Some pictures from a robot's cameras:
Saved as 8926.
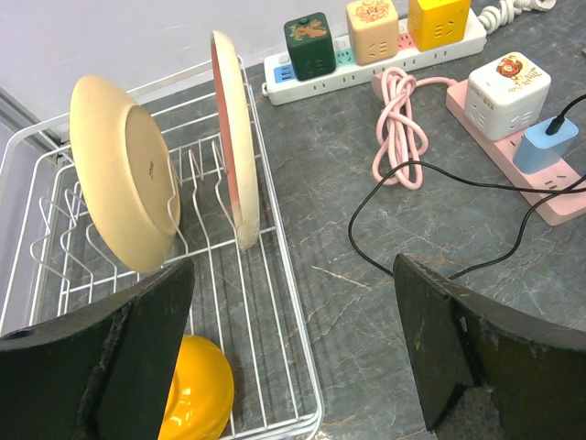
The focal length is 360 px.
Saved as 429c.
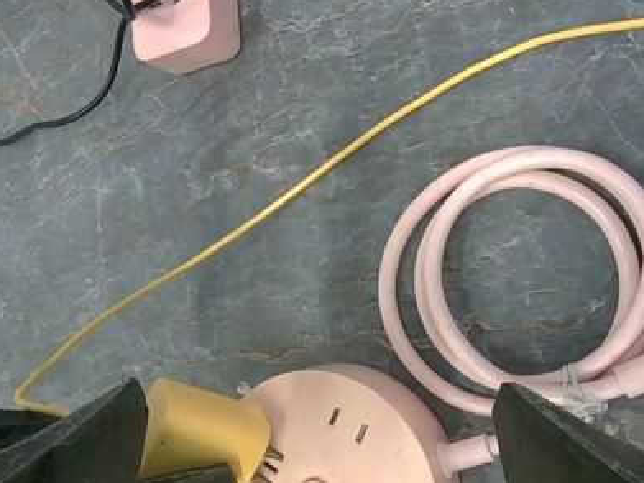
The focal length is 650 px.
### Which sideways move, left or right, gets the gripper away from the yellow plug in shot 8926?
left

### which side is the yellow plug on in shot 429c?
left

